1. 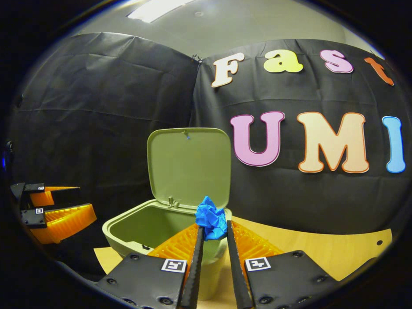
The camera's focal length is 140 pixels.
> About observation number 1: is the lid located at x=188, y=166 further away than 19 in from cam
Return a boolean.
False
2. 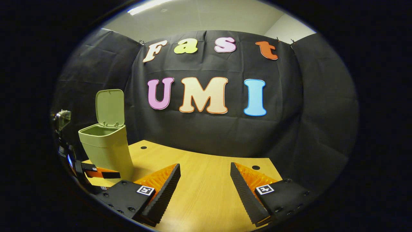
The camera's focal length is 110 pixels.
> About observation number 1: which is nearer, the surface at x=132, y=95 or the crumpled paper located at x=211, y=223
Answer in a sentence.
Of the surface at x=132, y=95 and the crumpled paper located at x=211, y=223, the lower depth value goes to the crumpled paper located at x=211, y=223.
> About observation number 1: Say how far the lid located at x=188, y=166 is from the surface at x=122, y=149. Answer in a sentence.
As the crow flies, the lid located at x=188, y=166 to the surface at x=122, y=149 is 28.3 in.
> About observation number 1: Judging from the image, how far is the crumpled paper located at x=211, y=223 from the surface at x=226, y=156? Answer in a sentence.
Going straight from the crumpled paper located at x=211, y=223 to the surface at x=226, y=156 covers 6.8 in.
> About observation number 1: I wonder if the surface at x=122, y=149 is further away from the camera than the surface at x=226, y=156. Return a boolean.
True
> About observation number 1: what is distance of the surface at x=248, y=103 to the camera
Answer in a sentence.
As far as I can tell, the surface at x=248, y=103 is 28.4 in from the camera.
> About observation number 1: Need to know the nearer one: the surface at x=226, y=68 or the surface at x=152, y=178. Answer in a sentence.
Between the surface at x=226, y=68 and the surface at x=152, y=178, the lens is nearest to the surface at x=152, y=178.
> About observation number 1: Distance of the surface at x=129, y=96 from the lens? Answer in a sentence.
The distance from the camera to the surface at x=129, y=96 comes out to 31.3 in.
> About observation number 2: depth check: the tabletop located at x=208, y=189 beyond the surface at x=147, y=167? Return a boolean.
False
